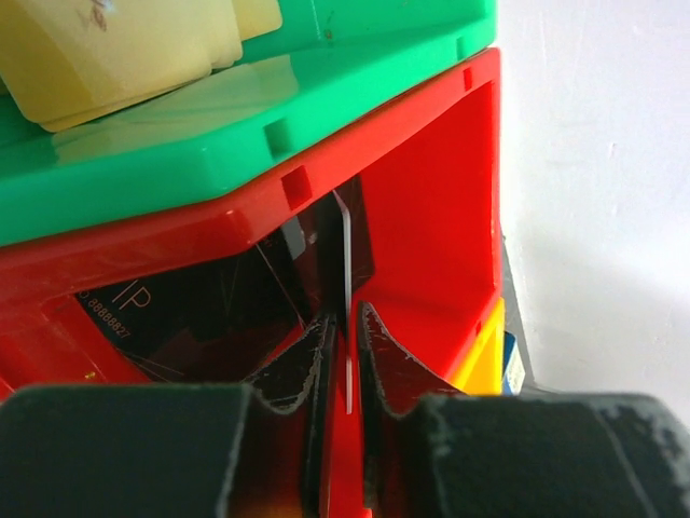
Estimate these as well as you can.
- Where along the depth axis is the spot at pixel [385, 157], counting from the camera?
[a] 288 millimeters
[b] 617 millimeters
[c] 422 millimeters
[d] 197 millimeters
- [d] 197 millimeters
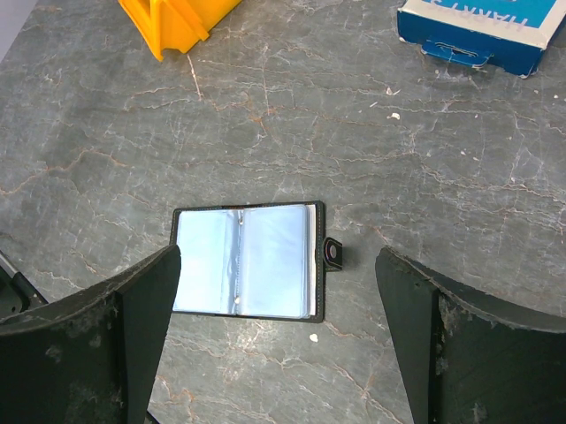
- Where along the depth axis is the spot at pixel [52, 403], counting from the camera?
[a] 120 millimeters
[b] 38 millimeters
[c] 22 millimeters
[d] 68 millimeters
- [d] 68 millimeters
